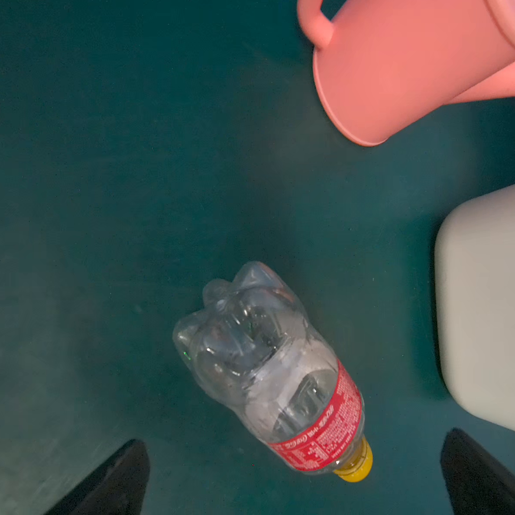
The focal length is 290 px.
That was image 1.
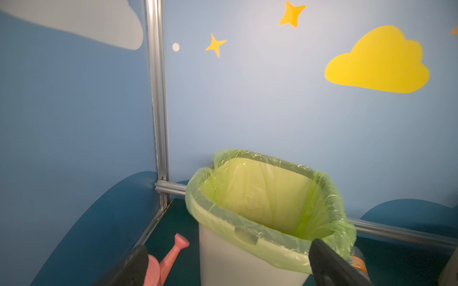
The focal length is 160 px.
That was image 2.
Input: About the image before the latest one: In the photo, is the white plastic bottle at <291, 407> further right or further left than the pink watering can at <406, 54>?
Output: Left
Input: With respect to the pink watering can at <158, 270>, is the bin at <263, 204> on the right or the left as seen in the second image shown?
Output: Right
